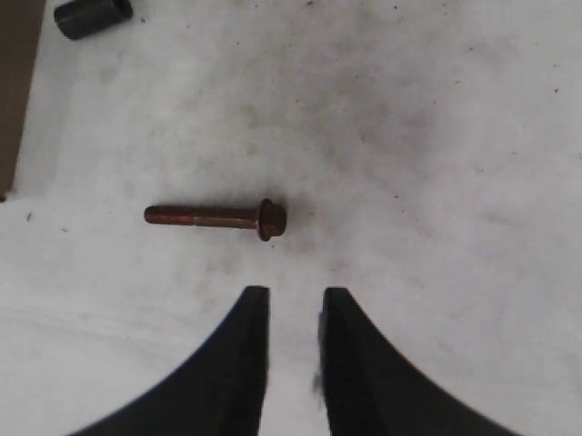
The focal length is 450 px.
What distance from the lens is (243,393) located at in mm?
73

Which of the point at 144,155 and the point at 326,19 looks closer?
the point at 326,19

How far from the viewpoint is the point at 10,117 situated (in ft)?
0.80

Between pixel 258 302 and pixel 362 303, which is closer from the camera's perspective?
pixel 258 302

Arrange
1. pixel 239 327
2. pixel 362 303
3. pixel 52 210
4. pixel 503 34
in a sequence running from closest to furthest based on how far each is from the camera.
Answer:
pixel 239 327 < pixel 503 34 < pixel 362 303 < pixel 52 210

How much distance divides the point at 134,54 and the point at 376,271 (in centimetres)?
16.2

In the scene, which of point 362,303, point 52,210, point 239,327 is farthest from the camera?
point 52,210

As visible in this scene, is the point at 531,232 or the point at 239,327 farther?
the point at 531,232

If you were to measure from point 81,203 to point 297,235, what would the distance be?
4.77 inches

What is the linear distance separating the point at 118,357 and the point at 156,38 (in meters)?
0.17

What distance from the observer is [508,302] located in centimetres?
19.4

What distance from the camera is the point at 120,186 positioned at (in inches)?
9.36

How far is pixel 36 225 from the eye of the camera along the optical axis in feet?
0.83

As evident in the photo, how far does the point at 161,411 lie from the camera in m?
0.06

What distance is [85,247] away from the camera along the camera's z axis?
246 mm

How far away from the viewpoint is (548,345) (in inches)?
7.53

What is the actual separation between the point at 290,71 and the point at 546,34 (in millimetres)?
107

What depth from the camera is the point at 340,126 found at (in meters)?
0.21

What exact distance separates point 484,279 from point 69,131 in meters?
0.22

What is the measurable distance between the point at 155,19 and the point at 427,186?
15.5cm

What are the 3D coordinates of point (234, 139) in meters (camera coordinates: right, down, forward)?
(-0.028, -0.029, 0.220)

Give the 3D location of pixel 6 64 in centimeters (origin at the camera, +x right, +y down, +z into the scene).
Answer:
(-14.7, -6.9, 23.4)

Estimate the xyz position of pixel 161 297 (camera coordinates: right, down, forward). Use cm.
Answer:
(-6.8, 5.2, 23.6)
